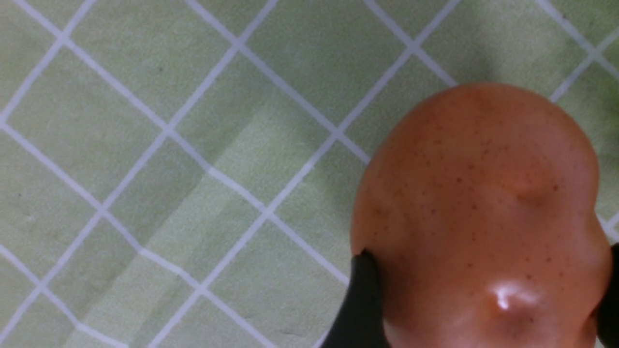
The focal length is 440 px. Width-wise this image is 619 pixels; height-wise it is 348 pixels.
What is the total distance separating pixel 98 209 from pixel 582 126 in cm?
17.7

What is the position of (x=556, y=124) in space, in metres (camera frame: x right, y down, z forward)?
(0.056, -0.014, 0.104)

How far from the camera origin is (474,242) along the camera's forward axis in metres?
0.10

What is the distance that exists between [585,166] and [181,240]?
13.2cm

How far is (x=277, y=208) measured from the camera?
16.2cm

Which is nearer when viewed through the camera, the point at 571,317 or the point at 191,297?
the point at 571,317

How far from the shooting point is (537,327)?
9.4 centimetres

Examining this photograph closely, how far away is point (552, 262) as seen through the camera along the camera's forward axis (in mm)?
94

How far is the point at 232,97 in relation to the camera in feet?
0.51

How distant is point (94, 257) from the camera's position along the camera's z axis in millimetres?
167

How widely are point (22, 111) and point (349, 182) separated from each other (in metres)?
0.12

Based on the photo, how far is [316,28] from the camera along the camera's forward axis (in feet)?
0.50

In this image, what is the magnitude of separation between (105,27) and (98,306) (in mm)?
104

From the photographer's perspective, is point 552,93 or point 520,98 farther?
point 552,93

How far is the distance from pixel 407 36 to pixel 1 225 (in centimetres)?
16.5

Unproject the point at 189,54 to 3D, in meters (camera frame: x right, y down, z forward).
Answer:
(-0.045, -0.045, 0.154)

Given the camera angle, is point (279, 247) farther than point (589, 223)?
Yes

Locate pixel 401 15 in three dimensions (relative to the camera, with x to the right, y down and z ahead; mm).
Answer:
(28, -57, 151)

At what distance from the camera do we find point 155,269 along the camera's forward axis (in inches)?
6.57

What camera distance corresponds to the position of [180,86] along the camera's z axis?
0.512 ft

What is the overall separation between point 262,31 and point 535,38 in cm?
9.3
